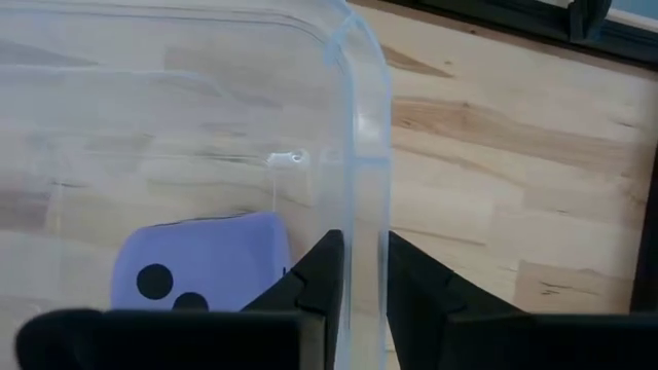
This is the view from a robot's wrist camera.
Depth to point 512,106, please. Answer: About 27.9 cm.
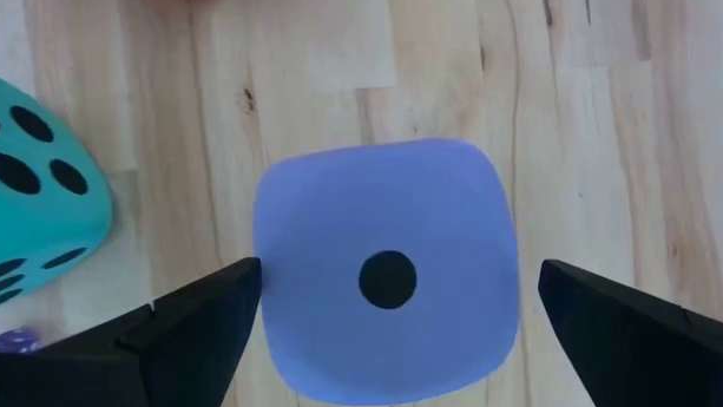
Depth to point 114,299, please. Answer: About 19.1 cm.
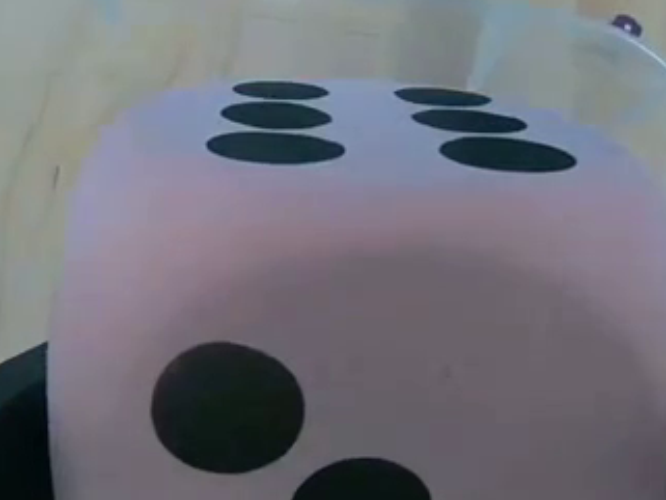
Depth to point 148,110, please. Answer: About 9.6 cm.
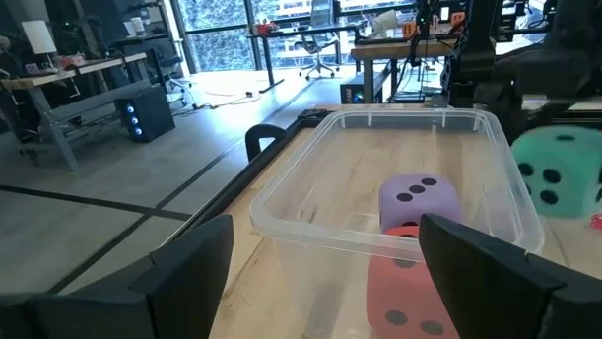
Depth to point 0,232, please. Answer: About 219.8 cm.
